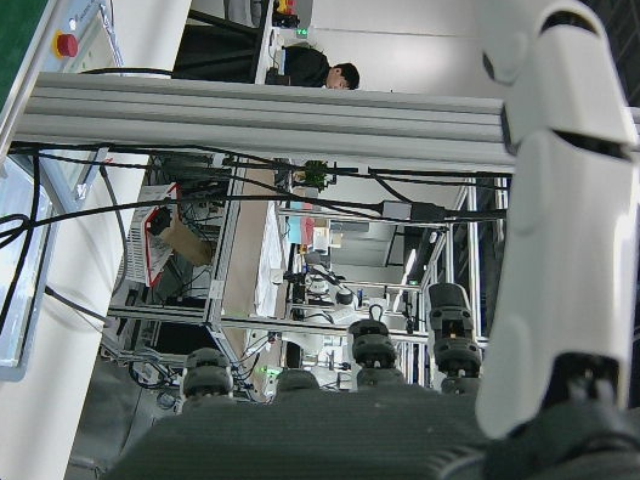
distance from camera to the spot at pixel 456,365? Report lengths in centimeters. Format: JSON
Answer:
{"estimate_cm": 24.2}
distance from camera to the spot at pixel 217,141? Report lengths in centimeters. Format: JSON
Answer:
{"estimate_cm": 49.2}
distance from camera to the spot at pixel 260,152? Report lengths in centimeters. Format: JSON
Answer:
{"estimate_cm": 50.0}
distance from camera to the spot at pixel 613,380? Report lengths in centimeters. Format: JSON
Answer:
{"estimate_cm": 9.5}
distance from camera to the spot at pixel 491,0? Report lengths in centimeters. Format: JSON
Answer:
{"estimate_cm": 13.8}
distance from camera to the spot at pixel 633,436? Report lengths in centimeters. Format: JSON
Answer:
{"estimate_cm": 8.0}
